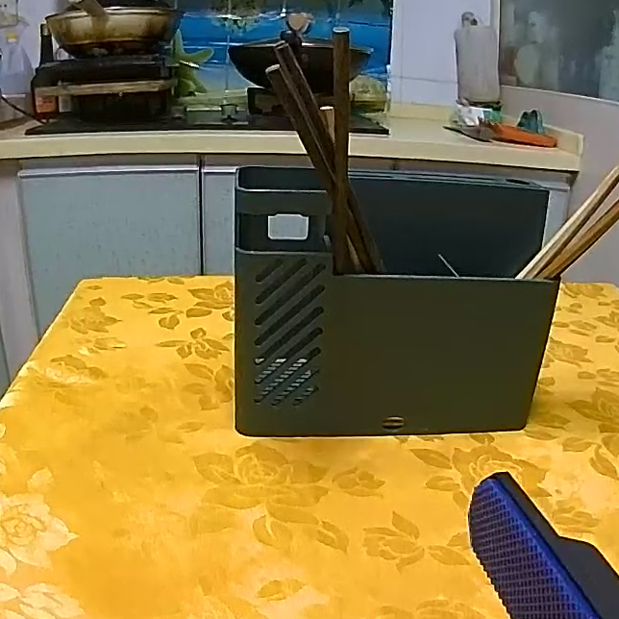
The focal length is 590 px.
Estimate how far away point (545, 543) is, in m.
0.079
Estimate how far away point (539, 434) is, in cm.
37.5
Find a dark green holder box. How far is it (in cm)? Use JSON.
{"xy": [434, 345], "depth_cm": 35.5}
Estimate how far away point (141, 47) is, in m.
1.210
